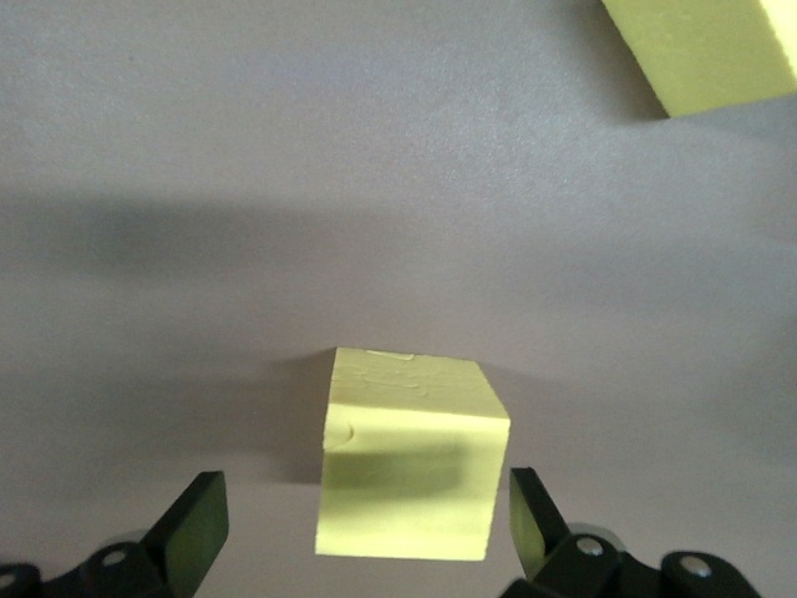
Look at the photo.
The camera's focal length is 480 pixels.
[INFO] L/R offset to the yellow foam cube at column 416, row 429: 1.6cm right.
